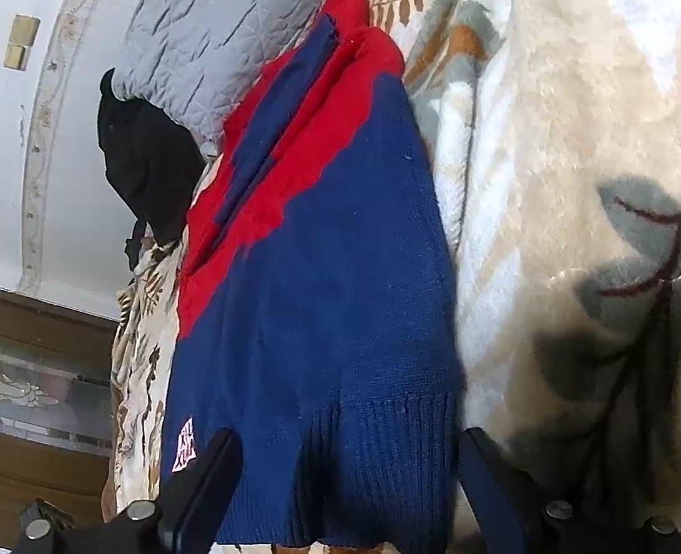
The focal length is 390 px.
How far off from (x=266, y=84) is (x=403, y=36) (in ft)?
1.005

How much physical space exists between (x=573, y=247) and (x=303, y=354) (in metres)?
0.132

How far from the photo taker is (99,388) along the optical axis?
1.271 metres

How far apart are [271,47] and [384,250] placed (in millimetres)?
454

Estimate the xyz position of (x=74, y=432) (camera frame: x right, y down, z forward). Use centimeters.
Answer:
(-103.5, 55.7, 111.3)

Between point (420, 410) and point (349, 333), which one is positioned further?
point (349, 333)

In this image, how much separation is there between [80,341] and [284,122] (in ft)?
4.806

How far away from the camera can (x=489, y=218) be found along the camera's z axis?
10.8 cm

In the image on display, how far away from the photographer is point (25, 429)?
988 mm

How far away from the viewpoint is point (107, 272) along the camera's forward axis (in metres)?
1.364

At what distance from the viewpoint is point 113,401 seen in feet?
3.095

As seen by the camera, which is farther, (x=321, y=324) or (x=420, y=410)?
(x=321, y=324)

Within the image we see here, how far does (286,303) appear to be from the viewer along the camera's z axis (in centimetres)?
21.1

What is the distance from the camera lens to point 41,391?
110.1 centimetres

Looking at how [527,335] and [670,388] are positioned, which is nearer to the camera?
[670,388]

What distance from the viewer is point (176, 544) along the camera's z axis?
60 mm

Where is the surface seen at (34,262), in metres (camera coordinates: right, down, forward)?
(-1.261, -0.110, 1.205)

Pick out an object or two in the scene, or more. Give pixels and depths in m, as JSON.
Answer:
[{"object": "sweater", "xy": [327, 296], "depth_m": 0.178}]
